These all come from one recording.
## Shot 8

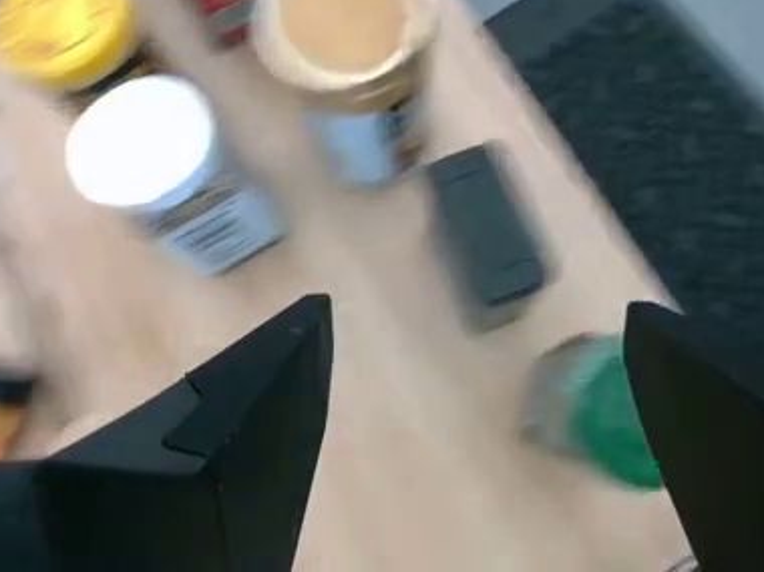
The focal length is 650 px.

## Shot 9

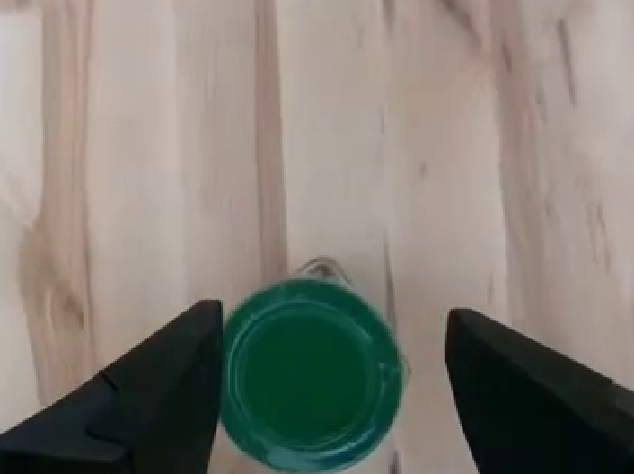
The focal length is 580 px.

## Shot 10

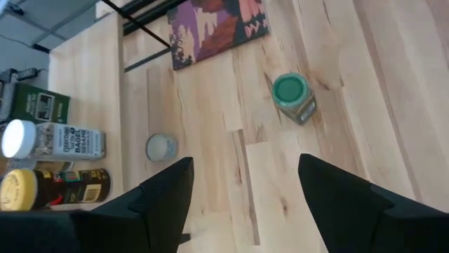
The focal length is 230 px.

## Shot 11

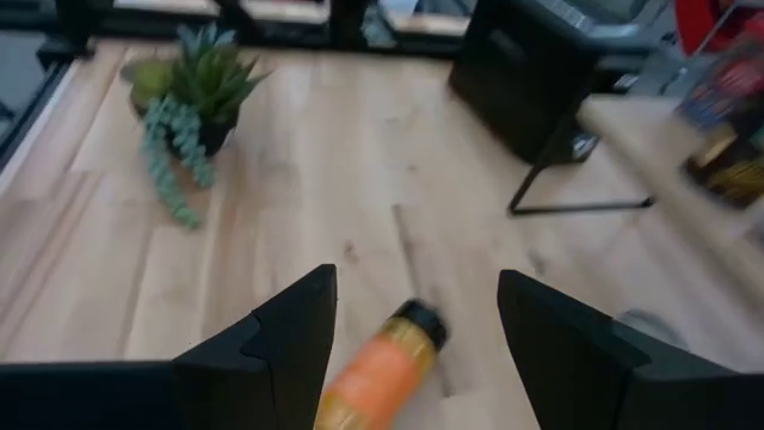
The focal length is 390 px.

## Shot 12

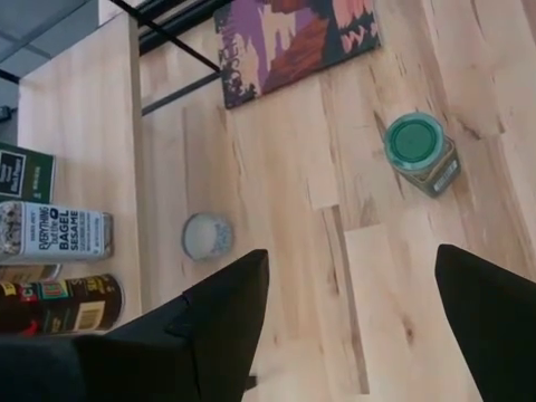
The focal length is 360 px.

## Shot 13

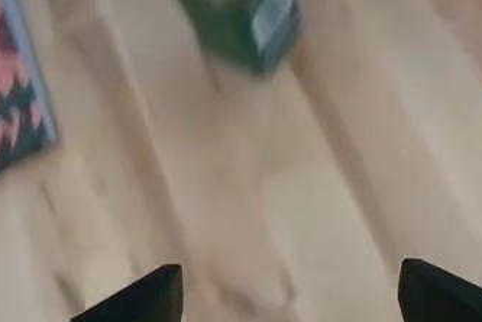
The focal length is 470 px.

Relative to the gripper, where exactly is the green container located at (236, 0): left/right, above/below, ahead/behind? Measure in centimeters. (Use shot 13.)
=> left 1.7, up 6.9, forward 11.8
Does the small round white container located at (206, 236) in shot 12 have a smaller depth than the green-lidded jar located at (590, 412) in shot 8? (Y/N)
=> N
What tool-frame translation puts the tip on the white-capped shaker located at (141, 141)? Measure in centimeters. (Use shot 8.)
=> left 10.5, up 0.2, forward 11.8
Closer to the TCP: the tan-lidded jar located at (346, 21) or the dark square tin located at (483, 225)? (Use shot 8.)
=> dark square tin
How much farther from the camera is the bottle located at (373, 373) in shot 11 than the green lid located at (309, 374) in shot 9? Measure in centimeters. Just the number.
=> 11.3
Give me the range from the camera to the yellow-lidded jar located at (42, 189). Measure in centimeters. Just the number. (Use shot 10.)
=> 24.7
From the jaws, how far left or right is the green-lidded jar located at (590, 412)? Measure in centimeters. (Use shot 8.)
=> right 3.8
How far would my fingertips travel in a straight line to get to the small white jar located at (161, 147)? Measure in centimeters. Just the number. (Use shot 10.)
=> 36.0
